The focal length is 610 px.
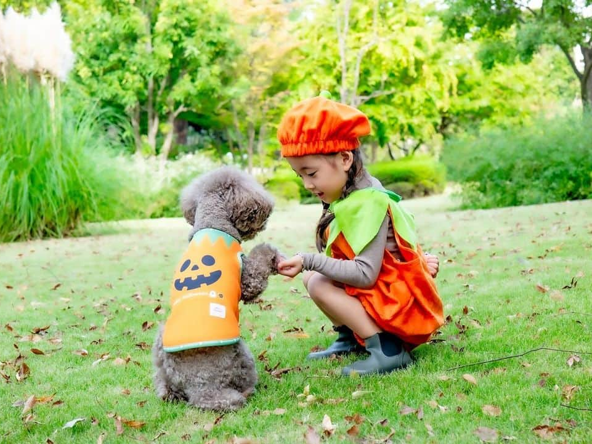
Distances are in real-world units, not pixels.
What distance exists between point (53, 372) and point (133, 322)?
3.80ft

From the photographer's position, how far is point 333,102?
3.01 metres

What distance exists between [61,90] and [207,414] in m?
8.86

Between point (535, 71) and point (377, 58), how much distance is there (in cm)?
919

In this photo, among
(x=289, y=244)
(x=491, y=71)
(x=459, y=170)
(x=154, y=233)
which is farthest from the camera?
(x=491, y=71)

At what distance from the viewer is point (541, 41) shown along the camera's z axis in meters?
13.3

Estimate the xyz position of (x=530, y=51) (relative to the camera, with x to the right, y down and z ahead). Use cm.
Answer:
(528, -384, 1375)

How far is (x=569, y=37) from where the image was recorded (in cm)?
1317

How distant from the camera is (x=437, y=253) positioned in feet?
22.8

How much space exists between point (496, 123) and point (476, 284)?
71.1ft

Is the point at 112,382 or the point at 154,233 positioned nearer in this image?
the point at 112,382

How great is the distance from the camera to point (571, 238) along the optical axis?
6812 mm

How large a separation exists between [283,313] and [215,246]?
2.07 meters

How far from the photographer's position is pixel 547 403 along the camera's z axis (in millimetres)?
2539

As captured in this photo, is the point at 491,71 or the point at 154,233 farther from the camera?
the point at 491,71

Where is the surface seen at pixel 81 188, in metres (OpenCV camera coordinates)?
(-3.46, -0.54, 9.70)

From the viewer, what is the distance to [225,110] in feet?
73.5

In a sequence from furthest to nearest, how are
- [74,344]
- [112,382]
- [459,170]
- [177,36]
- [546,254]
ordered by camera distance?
[177,36] > [459,170] > [546,254] > [74,344] > [112,382]

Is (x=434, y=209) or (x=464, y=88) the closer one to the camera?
(x=434, y=209)

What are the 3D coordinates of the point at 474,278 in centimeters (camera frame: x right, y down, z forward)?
(156, 50, 533)

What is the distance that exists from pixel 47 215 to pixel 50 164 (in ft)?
2.69

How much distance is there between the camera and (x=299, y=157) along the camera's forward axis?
3.02 metres

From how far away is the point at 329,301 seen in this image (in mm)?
3096
